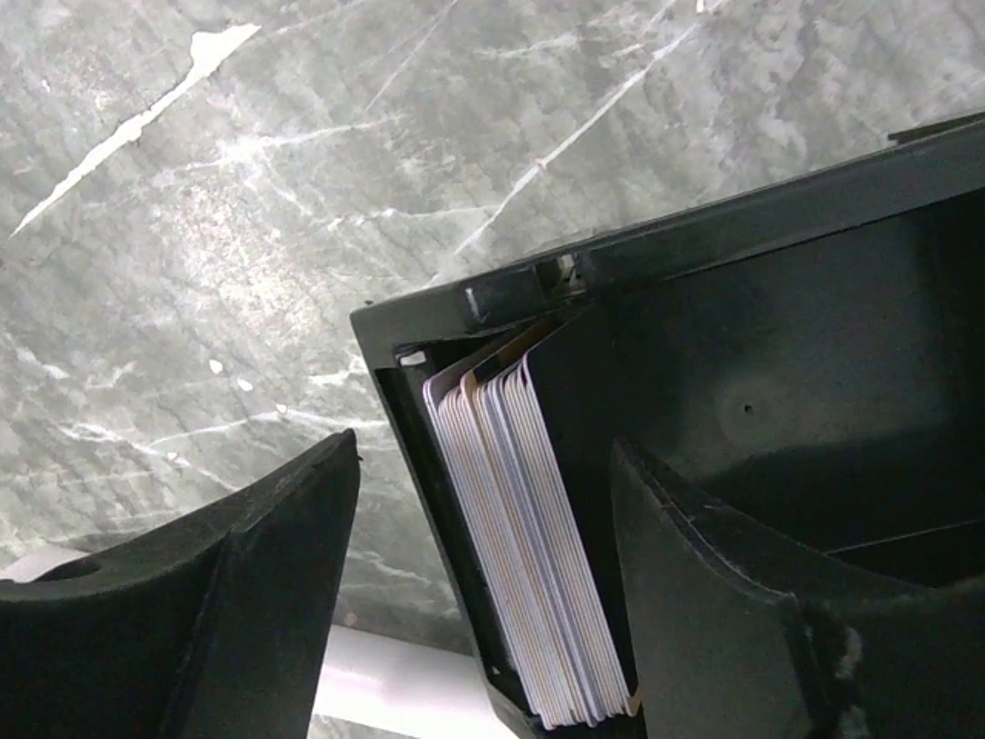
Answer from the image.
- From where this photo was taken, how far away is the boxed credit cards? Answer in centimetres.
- 14.5 cm
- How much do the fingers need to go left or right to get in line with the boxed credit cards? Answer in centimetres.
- 0.9 cm to the right
